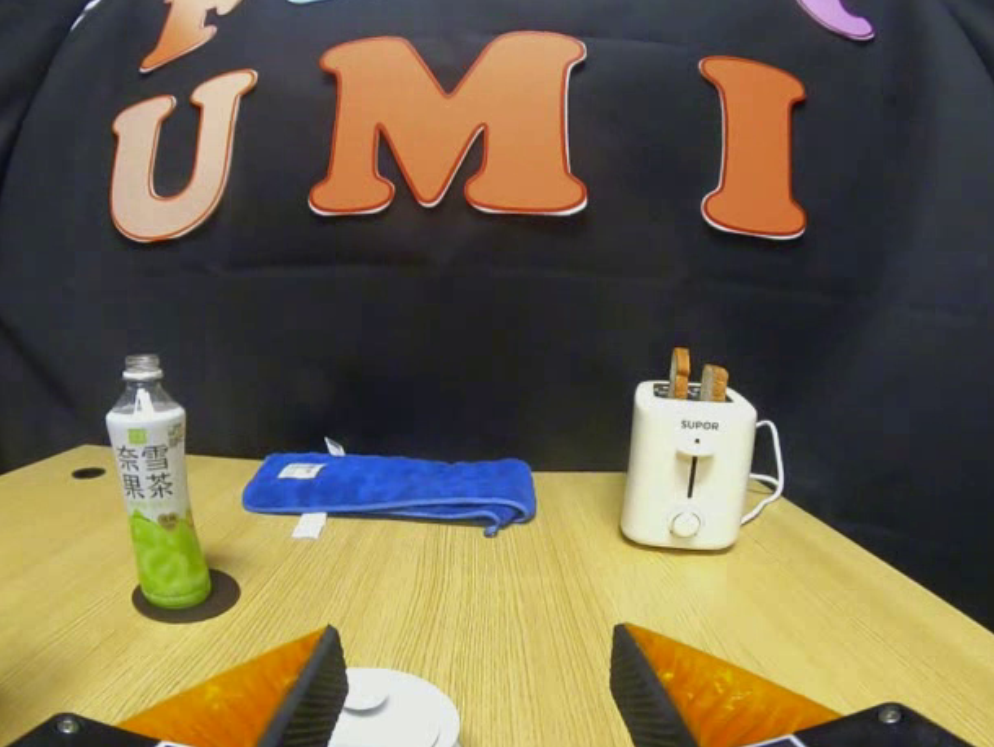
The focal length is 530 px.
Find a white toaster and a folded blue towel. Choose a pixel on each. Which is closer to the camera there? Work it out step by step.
White toaster: pixel (685, 464), depth: about 48.0 cm
Folded blue towel: pixel (393, 485), depth: about 60.2 cm
Compare the depths: 48.0 < 60.2
Closer to the camera: white toaster
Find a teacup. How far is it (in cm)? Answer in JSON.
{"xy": [390, 744], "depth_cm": 17.2}
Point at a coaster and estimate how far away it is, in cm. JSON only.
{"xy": [219, 601], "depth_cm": 36.2}
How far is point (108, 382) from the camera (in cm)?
75.6
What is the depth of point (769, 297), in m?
0.660
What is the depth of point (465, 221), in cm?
67.7
